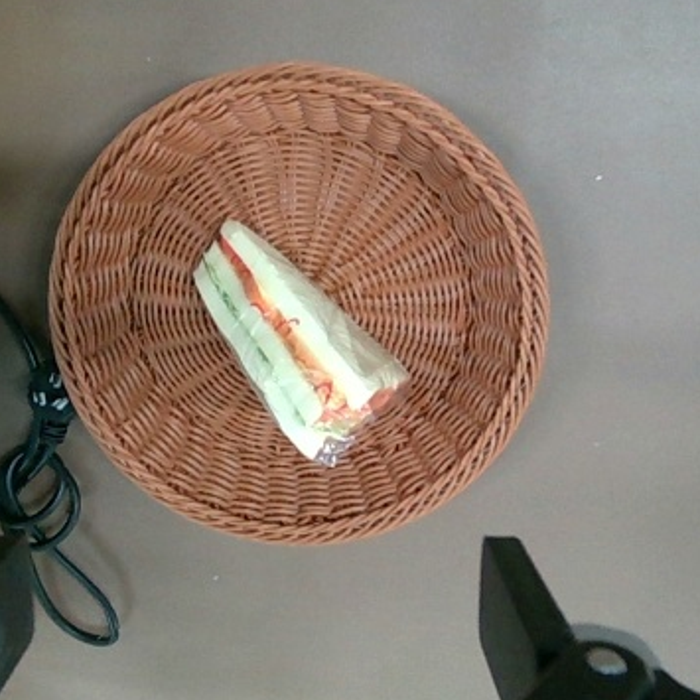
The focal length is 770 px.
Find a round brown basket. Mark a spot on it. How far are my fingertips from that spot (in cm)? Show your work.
Where the fingertips would meet: pixel (262, 549), depth ≈ 16.3 cm
Round brown basket: pixel (460, 196), depth ≈ 45.1 cm
Ahead = object depth - fingertip depth = 45.1 - 16.3 = 28.8 cm
Right of the fingertips ≈ 9.6 cm
Down from the fingertips ≈ -11.6 cm
Distance = sqrt(ahead^2 + right^2 + down^2) = sqrt(28.8^2 + 9.6^2 + (-11.6)^2) = 32.5 cm
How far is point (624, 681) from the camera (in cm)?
10.0
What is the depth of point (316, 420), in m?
0.389
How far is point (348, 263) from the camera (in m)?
0.476
